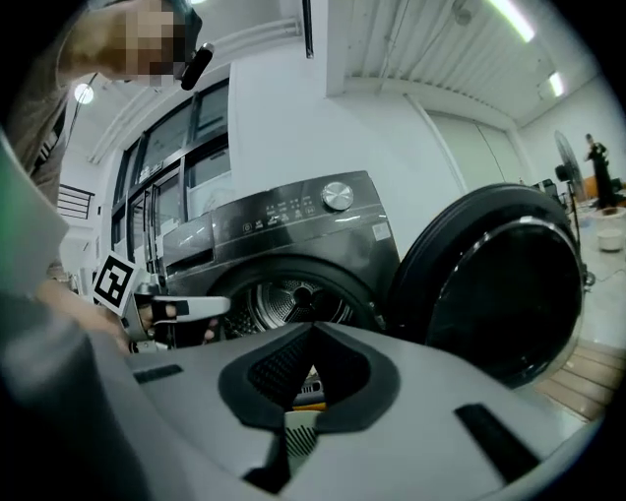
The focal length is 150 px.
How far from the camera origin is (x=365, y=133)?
1179 mm

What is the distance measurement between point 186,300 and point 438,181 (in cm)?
188.5

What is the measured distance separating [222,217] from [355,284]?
32.3 cm

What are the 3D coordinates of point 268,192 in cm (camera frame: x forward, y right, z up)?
(29.9, -9.6, 12.5)

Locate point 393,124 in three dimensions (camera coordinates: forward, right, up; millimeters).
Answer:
(1181, 858, 1344)

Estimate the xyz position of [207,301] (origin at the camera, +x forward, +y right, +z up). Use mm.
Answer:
(169, -142, -69)

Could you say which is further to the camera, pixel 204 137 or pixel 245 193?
pixel 204 137

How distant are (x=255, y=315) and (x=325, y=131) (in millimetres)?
1615

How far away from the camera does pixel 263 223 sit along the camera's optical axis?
29.2 centimetres

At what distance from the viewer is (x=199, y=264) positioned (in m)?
0.29

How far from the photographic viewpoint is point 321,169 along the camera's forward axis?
1.18m

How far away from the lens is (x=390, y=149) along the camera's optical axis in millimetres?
1167

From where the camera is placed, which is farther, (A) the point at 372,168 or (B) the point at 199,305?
(A) the point at 372,168

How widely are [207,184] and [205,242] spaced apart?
1.95 m

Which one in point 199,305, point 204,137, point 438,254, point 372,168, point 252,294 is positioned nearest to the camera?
point 199,305

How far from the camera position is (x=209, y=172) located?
5.611 ft

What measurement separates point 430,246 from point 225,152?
2506 millimetres

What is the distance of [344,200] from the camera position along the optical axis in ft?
0.94

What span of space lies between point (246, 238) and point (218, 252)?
0.246 ft

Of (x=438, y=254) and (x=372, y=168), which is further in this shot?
(x=372, y=168)

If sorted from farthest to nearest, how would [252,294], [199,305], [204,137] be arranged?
[204,137] > [252,294] > [199,305]

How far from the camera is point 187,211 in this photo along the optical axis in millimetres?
1598

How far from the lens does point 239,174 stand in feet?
4.01
